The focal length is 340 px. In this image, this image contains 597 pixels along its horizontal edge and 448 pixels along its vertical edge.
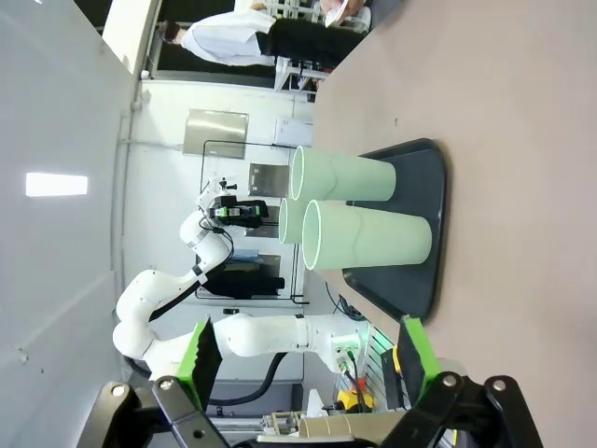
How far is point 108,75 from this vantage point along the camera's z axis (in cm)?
312.8

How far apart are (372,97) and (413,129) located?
0.195 m

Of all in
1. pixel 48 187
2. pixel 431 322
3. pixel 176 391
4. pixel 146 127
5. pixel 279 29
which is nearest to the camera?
pixel 176 391

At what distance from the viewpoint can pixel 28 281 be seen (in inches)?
82.59

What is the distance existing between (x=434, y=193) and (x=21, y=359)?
9.374ft

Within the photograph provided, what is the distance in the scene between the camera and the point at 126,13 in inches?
134.04

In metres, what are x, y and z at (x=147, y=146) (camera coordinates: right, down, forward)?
(-1.998, -1.127, 3.960)

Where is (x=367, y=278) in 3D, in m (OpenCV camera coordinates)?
(0.120, 0.084, 0.621)

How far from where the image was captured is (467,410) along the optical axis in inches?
3.38

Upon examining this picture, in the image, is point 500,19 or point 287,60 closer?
point 500,19

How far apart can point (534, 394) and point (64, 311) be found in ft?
11.736

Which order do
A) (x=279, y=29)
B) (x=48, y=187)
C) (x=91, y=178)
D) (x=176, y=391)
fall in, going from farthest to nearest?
(x=91, y=178) > (x=48, y=187) > (x=279, y=29) > (x=176, y=391)

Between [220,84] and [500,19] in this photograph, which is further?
[220,84]

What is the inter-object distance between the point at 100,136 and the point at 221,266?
317.6 cm

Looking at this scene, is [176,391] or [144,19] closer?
[176,391]

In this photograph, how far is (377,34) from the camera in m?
0.609

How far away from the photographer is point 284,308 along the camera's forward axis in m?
4.348

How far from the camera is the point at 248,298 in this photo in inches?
164.79

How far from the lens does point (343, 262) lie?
40.2 centimetres

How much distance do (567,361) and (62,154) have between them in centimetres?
347.2

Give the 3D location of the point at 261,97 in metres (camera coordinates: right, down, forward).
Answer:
(-0.529, -1.745, 4.092)

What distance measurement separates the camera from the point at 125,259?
4071mm

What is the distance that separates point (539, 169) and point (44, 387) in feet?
11.274
